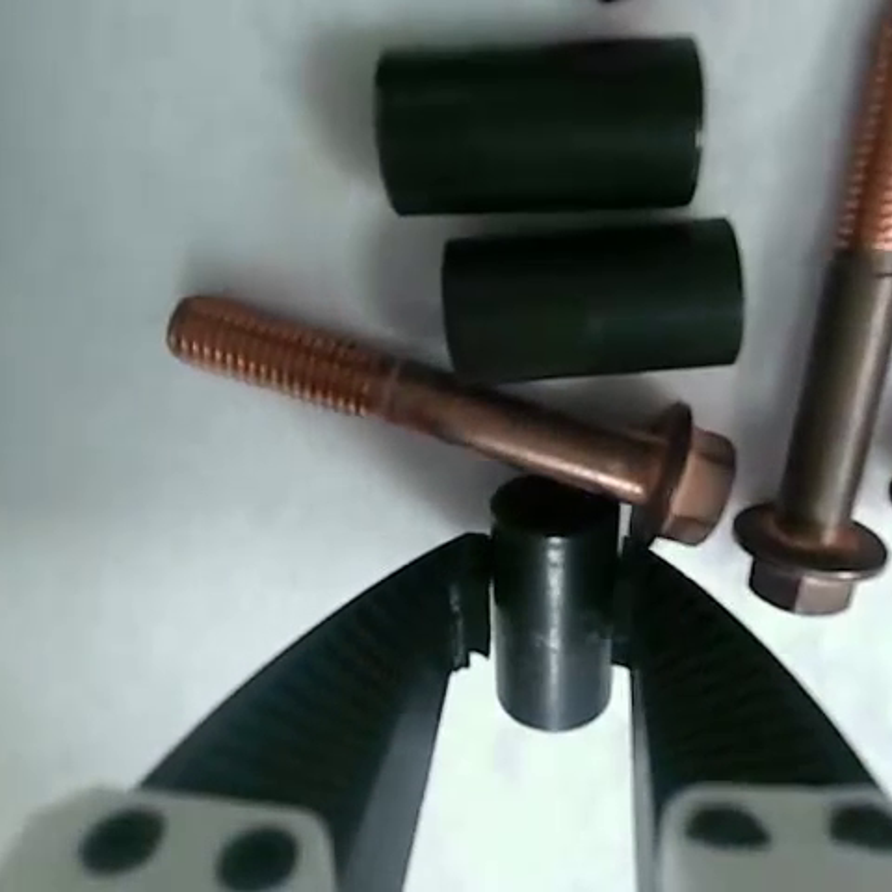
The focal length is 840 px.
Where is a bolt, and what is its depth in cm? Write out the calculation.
Position in the image: (669, 469)
Endpoints: (217, 297), (726, 497)
Apparent span = √((726 - 217)² + (497 - 297)²) = 547 px
True span ≈ 7.1 cm
Depth = focal length × true span / apparent span = 840 × 7.1 / 547 = 10.9 cm
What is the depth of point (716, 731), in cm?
9.0
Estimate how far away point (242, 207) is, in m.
0.107
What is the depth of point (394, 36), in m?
0.098
